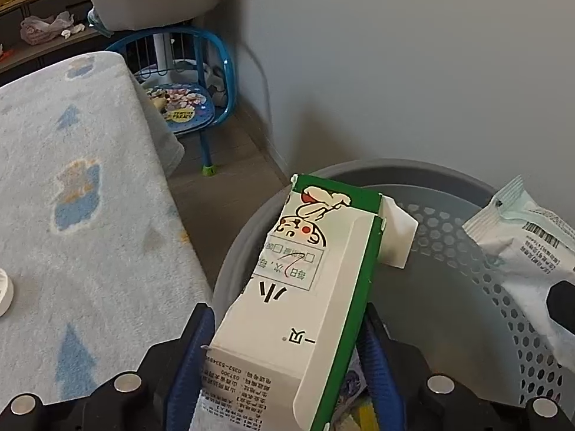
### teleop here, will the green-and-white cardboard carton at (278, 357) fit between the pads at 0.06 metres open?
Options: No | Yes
Yes

